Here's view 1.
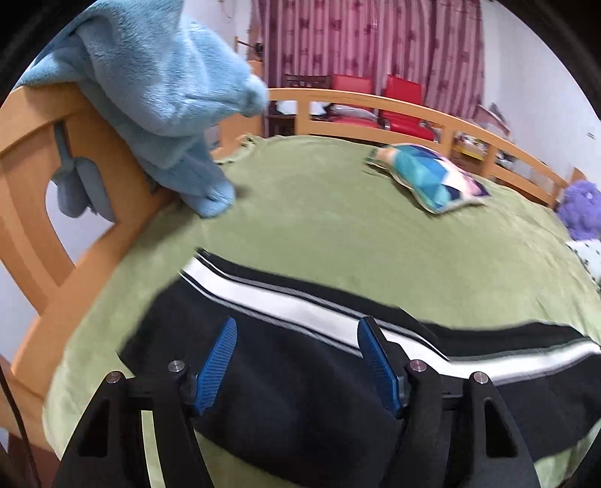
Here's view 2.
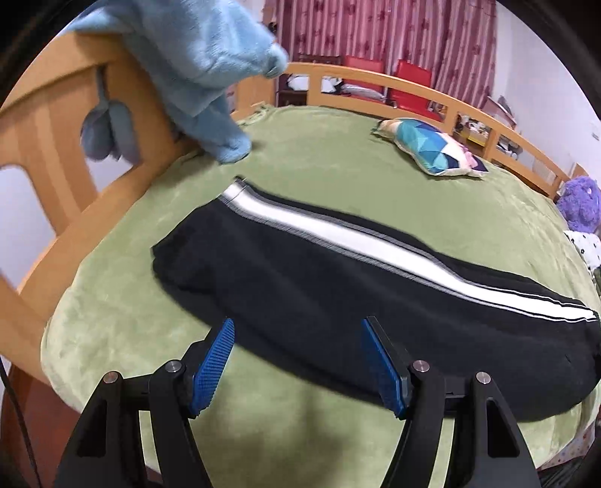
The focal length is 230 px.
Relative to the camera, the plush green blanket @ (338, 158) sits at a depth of 558 mm.
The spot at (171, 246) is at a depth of 288 mm.
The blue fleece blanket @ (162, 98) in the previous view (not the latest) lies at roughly 223 mm from the camera.
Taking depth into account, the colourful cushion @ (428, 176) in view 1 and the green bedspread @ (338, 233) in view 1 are 343 mm apart.
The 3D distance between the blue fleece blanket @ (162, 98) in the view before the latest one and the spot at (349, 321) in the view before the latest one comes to 399 mm.
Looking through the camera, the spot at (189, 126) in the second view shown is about 434 mm away.
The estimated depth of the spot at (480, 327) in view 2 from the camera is 223 mm.
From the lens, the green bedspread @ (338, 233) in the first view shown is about 449 mm away.
